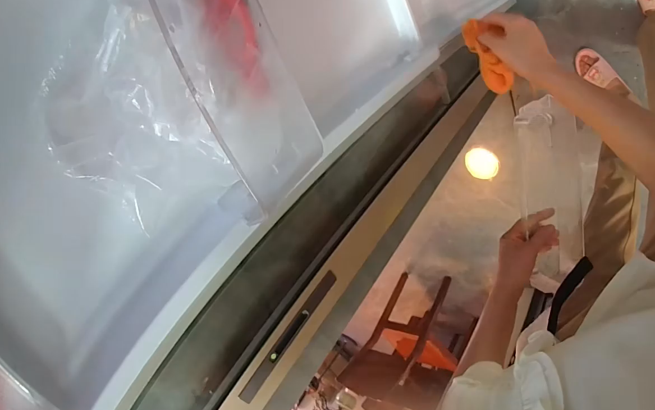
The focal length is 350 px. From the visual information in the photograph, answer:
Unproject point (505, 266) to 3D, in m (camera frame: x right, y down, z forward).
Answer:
(0.249, 0.090, 0.435)

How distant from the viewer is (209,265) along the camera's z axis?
22.6 centimetres

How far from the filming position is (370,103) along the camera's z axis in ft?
1.083

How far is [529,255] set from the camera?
0.424 meters

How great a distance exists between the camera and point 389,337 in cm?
253.1

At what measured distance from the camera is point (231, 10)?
0.182 m

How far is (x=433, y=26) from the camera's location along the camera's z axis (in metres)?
0.442

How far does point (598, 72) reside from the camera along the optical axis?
0.700 metres

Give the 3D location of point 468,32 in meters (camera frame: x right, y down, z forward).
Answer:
(0.187, -0.249, 0.415)

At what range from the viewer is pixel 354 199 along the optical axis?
0.544 meters

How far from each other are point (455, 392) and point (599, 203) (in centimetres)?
58.3

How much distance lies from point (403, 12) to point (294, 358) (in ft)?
1.587

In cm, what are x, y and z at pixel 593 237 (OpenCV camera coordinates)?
(49.0, 6.4, 50.1)

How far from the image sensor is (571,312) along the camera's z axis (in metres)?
0.407
